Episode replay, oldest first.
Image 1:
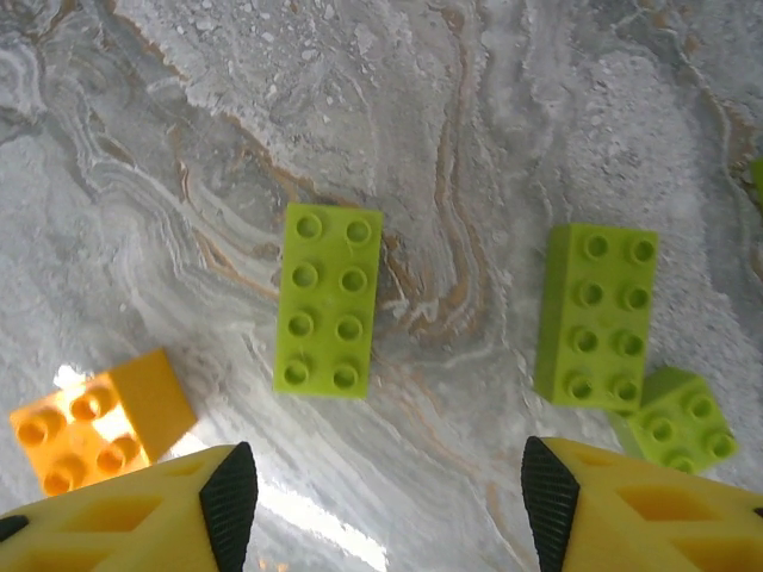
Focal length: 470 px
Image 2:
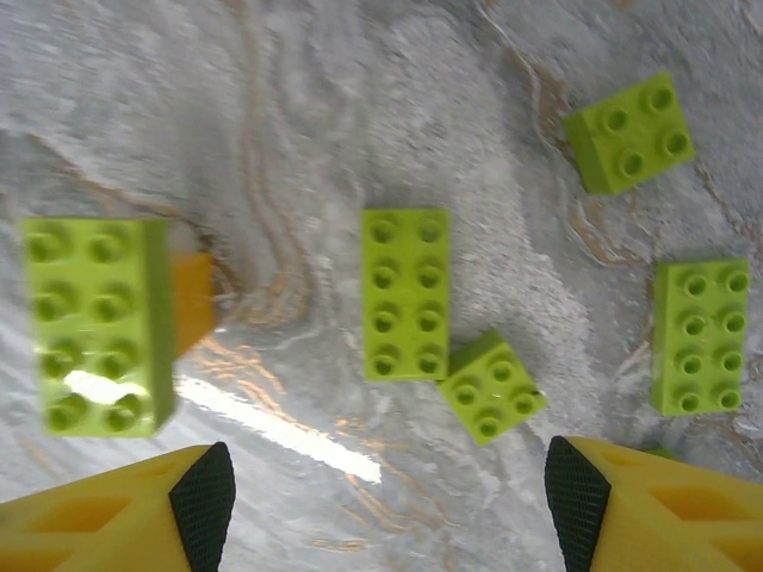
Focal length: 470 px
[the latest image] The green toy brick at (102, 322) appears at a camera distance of 12.6 cm.
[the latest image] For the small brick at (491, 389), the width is 3.1 cm.
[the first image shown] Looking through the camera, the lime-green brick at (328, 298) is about 15.4 cm away.
